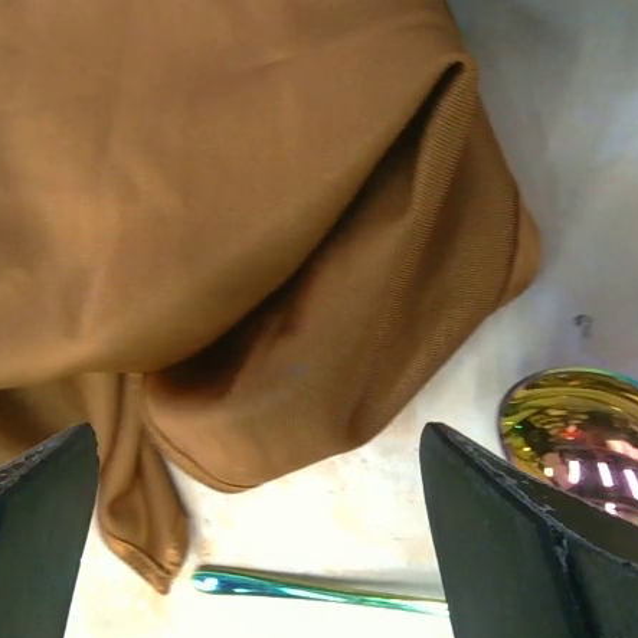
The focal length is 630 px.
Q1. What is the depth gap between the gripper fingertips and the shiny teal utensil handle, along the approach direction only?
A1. 1.0 centimetres

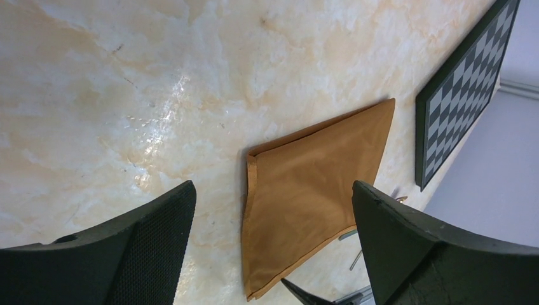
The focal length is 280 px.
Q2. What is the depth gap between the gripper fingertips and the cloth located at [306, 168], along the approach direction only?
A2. 10.5 centimetres

